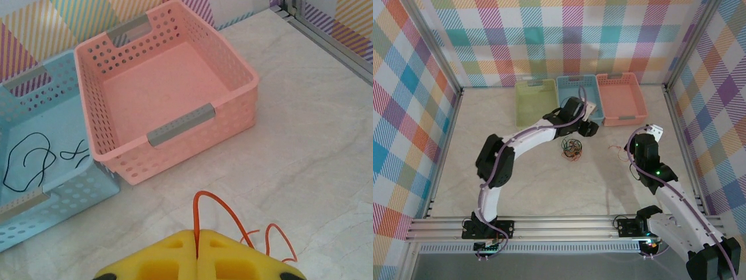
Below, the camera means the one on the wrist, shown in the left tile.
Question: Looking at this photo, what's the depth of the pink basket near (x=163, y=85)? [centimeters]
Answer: 46.5 cm

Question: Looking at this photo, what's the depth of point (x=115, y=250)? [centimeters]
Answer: 30.9 cm

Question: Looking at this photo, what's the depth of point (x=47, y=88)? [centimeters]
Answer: 50.2 cm

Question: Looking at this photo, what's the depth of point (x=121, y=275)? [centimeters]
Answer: 6.3 cm

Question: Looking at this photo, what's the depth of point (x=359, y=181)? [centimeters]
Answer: 27.4 cm

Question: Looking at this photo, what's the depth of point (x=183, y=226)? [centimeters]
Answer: 30.2 cm

